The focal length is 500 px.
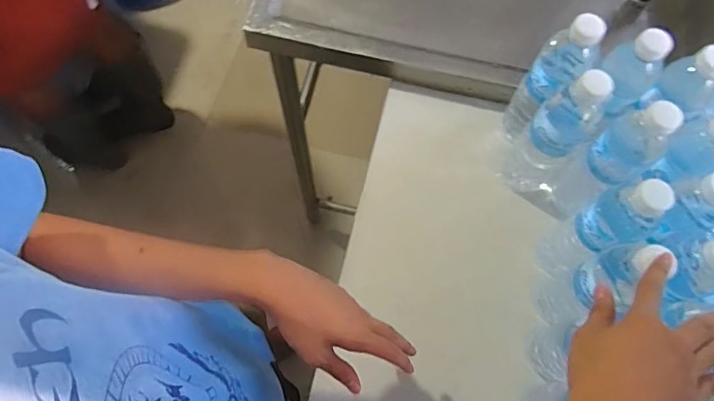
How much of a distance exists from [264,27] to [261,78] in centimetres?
117.6

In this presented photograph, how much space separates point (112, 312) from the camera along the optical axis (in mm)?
304

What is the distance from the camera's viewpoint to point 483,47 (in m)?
0.74

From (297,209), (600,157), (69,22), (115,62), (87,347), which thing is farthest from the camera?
(297,209)

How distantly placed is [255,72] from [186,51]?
249mm

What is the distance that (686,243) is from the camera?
1.620 feet

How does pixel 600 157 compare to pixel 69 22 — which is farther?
pixel 69 22

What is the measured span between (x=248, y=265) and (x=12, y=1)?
0.93m

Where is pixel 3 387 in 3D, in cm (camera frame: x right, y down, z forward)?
(-14.9, 7.9, 20.9)

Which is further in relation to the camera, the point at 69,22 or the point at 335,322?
the point at 69,22

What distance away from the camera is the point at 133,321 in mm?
324

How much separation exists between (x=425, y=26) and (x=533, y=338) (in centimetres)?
46.5

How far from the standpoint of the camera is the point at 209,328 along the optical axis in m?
0.46

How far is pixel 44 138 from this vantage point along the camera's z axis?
5.109 ft

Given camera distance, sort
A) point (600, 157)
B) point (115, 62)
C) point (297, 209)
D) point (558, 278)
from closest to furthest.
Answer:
1. point (600, 157)
2. point (558, 278)
3. point (115, 62)
4. point (297, 209)

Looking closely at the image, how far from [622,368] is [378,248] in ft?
1.21

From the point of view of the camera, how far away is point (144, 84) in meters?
1.51

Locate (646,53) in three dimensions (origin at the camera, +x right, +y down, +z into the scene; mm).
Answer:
(296, -150, 509)

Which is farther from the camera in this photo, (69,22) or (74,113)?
(74,113)

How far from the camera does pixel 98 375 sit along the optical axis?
26.3 cm

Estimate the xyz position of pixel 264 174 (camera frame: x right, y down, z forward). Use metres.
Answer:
(-0.311, -0.086, 1.694)

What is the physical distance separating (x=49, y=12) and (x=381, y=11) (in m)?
0.75

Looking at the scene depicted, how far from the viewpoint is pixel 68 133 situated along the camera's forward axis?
1.57 m
